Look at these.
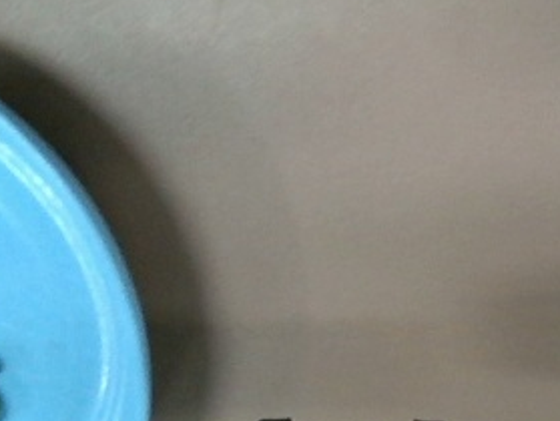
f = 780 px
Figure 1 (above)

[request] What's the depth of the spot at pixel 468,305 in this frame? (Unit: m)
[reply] From where the picture was taken, the spot at pixel 468,305 is about 0.22 meters away.
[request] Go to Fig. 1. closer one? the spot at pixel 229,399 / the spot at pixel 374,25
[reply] Between the spot at pixel 229,399 and the spot at pixel 374,25, the one more in the foreground is the spot at pixel 374,25.
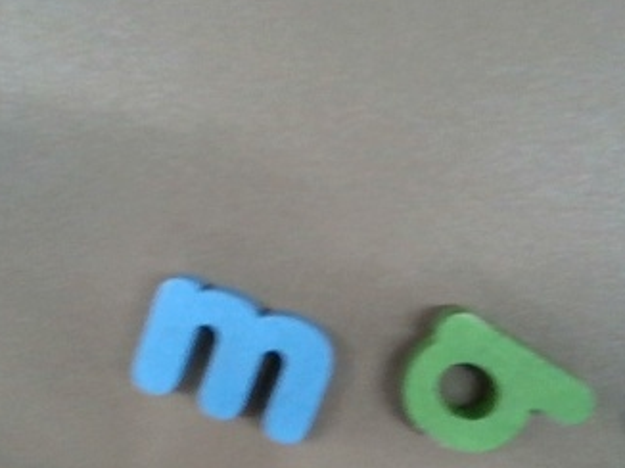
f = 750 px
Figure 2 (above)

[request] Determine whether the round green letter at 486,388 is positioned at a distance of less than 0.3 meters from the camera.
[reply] yes
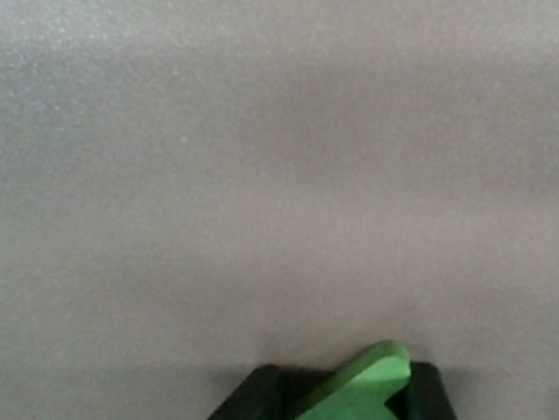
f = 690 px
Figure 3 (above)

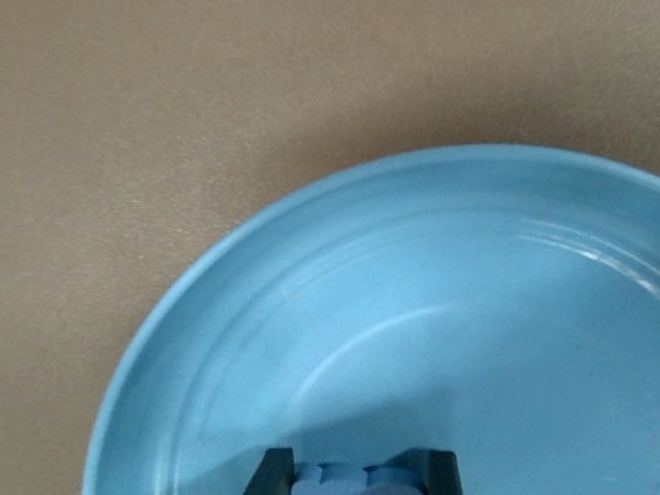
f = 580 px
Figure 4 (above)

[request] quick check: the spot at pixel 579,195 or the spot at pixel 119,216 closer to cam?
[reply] Between the spot at pixel 579,195 and the spot at pixel 119,216, the one closer to the camera is the spot at pixel 579,195.
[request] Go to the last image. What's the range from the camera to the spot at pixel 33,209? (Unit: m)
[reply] The distance between the camera and the spot at pixel 33,209 comes out to 0.17 meters.
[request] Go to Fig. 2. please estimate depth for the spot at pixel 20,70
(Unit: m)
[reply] The depth at the spot at pixel 20,70 is 0.15 meters.
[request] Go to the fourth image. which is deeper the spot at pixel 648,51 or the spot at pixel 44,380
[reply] Of the pair the spot at pixel 648,51 and the spot at pixel 44,380, the one farther out is the spot at pixel 44,380.
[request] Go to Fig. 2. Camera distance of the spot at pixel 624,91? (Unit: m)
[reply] The estimated depth of the spot at pixel 624,91 from the camera is 0.14 meters.
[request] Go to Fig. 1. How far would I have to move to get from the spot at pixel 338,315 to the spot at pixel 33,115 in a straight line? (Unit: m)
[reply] The actual distance between the spot at pixel 338,315 and the spot at pixel 33,115 is close to 0.11 meters.
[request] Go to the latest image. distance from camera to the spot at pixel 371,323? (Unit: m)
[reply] The camera sees the spot at pixel 371,323 at a depth of 0.16 meters.
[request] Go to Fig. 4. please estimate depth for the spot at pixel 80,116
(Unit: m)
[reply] Seen from the camera, the spot at pixel 80,116 lies at a depth of 0.17 meters.
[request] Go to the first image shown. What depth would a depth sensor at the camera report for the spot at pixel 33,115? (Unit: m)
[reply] The spot at pixel 33,115 is at a depth of 0.25 meters.
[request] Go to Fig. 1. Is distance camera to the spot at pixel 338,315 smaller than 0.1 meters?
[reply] no
